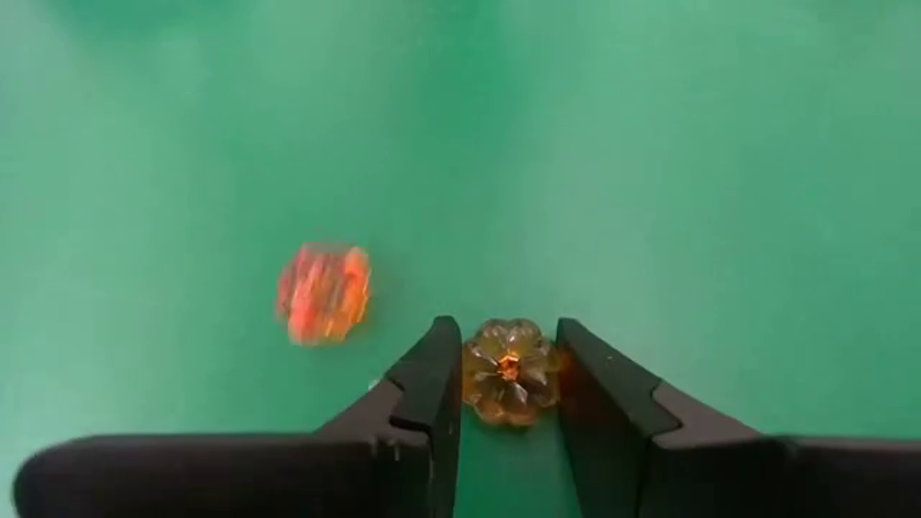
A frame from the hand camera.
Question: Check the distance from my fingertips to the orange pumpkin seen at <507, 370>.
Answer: 0.7 centimetres.

